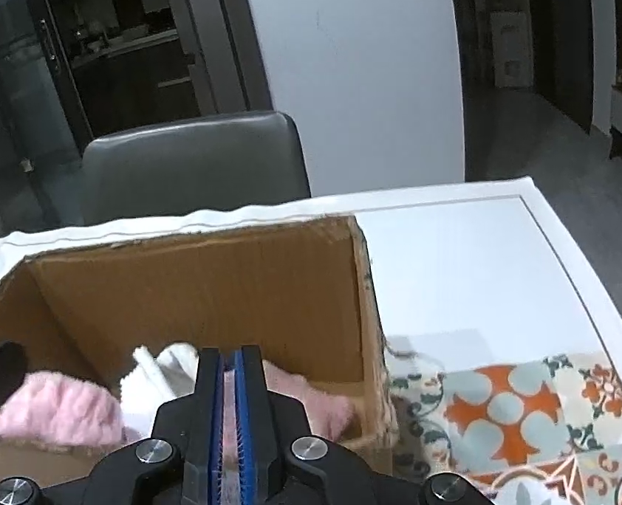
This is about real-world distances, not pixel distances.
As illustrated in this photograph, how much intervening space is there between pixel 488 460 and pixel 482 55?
11.453 feet

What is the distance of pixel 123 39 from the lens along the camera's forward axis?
3.167 meters

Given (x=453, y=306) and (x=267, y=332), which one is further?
(x=453, y=306)

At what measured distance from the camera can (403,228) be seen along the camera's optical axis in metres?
0.512

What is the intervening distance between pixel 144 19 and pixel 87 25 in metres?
0.529

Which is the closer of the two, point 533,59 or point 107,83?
point 533,59

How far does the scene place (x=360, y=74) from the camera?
126.9 centimetres

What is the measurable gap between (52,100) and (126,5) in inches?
91.46

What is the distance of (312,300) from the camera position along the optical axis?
0.931 ft

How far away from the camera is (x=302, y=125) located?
4.508 ft

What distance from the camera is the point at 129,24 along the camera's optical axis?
325.7cm

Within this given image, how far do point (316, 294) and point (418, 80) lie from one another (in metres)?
1.168

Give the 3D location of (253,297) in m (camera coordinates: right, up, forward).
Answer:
(-0.035, -0.028, 0.283)

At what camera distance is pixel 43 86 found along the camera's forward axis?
1.431m

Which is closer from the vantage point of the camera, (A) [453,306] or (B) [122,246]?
(B) [122,246]

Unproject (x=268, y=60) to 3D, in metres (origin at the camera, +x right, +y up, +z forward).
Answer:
(-0.110, 0.566, 1.258)

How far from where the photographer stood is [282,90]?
1312mm
